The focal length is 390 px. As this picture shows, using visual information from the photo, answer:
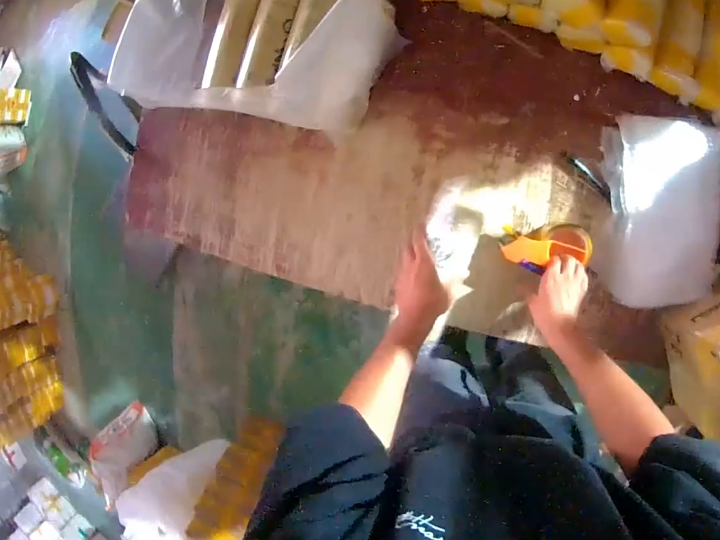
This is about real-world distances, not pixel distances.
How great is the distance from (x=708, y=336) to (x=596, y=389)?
266 millimetres

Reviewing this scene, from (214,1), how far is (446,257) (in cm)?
65.5

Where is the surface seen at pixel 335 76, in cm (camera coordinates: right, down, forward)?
(-4.9, -29.2, 55.2)

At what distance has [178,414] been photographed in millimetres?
2011

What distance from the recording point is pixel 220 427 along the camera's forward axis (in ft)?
6.260

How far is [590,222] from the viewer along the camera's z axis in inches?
24.01

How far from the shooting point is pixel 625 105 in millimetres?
538

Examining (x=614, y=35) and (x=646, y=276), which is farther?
(x=646, y=276)

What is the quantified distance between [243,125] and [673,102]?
83.5 centimetres

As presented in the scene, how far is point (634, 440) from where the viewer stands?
34.1 cm

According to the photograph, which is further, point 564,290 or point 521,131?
point 521,131

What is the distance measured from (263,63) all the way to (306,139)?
0.545 feet

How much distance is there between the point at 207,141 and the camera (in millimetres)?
766

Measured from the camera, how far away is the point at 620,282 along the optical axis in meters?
0.580

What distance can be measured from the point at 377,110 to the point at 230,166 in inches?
12.69

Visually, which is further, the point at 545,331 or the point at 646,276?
the point at 646,276

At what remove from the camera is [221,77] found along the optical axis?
0.635 meters

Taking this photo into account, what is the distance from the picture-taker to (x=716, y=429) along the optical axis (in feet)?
1.396

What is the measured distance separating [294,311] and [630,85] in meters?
1.447

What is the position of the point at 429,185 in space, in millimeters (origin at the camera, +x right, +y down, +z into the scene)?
(119, -147, 668)

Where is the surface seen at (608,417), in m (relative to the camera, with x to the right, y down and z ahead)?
(0.293, 0.192, 0.388)
